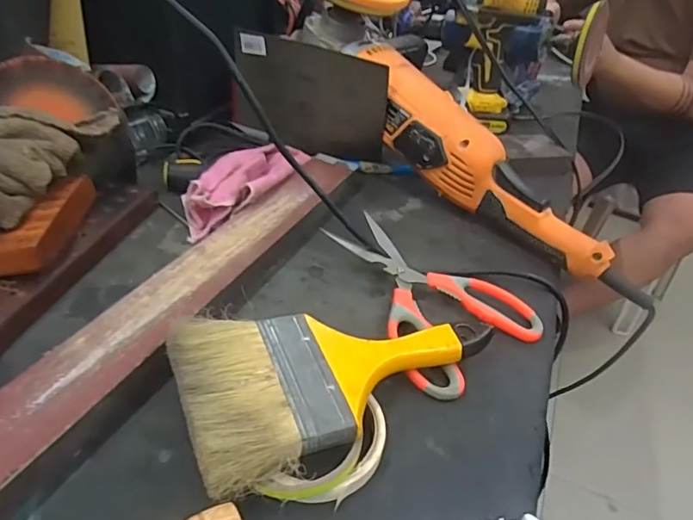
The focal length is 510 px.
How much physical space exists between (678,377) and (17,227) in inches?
63.64

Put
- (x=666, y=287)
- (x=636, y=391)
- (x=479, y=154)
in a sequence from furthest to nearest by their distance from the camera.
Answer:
(x=666, y=287) → (x=636, y=391) → (x=479, y=154)

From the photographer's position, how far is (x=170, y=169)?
1.719ft

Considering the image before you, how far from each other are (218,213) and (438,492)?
0.306 meters

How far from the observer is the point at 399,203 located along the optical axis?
1.890 ft

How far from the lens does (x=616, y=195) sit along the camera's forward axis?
1521 millimetres

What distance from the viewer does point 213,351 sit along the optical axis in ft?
1.026

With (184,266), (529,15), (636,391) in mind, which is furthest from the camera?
(636,391)

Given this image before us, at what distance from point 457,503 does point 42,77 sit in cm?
46.6

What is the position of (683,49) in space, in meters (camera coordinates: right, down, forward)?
(0.842, -0.527, 1.284)

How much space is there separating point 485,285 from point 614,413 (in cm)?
110.5

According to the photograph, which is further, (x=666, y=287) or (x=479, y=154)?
(x=666, y=287)

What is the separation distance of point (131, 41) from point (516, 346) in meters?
0.493

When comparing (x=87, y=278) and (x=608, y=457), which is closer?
(x=87, y=278)

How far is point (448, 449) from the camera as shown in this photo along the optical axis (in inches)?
12.86

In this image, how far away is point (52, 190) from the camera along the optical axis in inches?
16.52

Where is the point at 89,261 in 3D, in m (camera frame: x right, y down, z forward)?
(-0.213, 0.001, 0.427)

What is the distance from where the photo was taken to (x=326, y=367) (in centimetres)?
32.4

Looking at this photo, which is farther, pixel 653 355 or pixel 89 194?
pixel 653 355

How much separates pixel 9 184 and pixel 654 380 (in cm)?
155.0

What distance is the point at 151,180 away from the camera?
1.893 feet

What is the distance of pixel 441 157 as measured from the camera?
52.7 centimetres

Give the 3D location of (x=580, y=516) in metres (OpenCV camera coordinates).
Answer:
(0.508, 0.558, 1.115)
